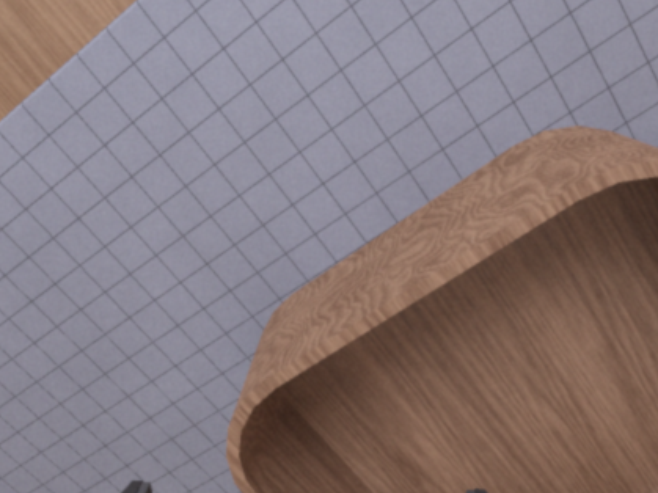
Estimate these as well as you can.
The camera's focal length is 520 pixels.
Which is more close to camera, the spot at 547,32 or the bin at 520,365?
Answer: the spot at 547,32
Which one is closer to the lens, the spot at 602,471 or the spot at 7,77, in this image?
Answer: the spot at 602,471
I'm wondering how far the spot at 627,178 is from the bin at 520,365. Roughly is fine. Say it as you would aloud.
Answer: fourteen centimetres
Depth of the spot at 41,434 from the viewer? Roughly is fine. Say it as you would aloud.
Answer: thirty-two centimetres
